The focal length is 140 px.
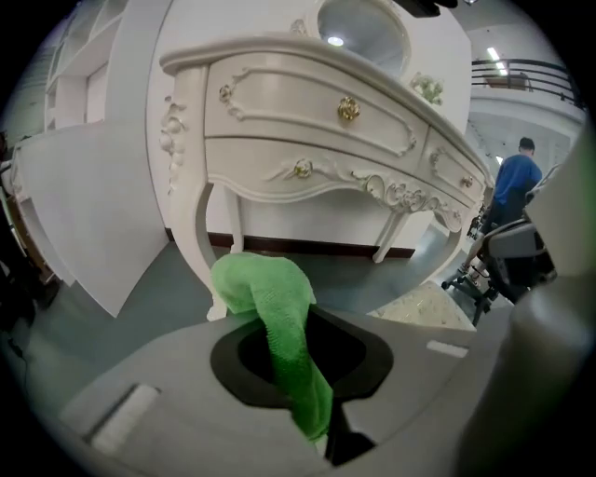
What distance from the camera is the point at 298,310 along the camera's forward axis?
8.0 cm

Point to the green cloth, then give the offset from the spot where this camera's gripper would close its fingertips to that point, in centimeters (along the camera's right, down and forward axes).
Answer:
(280,321), offset (-1.8, -0.4, -3.8)

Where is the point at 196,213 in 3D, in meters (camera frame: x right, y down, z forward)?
(-0.191, -0.041, 0.229)

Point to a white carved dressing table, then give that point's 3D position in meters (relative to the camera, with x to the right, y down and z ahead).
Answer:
[306,130], at (0.013, -0.146, 0.169)

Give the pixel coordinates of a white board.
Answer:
(85, 204)

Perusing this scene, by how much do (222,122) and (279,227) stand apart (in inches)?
26.12

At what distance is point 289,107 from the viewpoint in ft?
0.48

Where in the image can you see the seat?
(424,305)

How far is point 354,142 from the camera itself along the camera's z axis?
7.52 inches

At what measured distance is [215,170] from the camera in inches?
7.72

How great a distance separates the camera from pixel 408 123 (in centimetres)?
17.8

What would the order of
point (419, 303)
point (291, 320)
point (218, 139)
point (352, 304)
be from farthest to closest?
point (352, 304), point (419, 303), point (218, 139), point (291, 320)

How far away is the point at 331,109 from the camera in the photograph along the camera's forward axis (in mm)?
152

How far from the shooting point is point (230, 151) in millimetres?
177

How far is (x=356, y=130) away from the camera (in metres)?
0.18

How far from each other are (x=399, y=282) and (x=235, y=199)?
1126 millimetres

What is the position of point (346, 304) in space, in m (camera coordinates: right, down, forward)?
(0.259, 0.363, 0.677)

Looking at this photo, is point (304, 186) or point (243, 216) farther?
point (243, 216)

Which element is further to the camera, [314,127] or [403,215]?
[403,215]

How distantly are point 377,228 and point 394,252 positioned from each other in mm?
339

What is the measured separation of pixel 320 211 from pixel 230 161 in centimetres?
62.8
